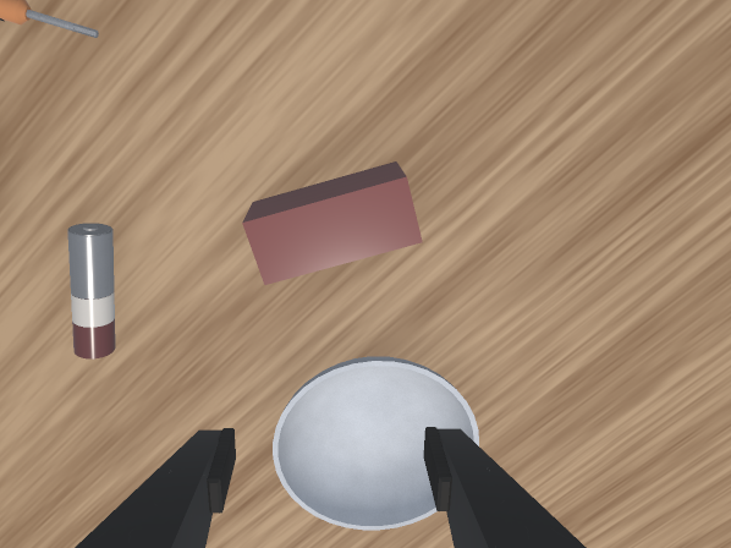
The screwdriver is the target. How far do I shift sideways and vertically to align? Measure in cm.
left by 14.4 cm and up by 9.9 cm
Quick one: lateral offset from the jaws to the bowl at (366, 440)? Measure in cm.
right by 2.1 cm
left/right + up/down from the gripper axis to the block
Measure in cm.
right by 0.1 cm and up by 0.5 cm
how should u move the fingers to reach the point at (383, 76) (side, height, depth)
Measure in cm.
right by 2.6 cm, up by 7.0 cm and forward by 18.7 cm
Please say distance from gripper finger tip until the battery. Measure in cm.
around 21.1 cm
From the gripper's perspective, how far above or below its aim is the point at (146, 22)? Measure in cm.
up by 9.4 cm
Say the depth of the block. Measure in cm.
around 25.1 cm
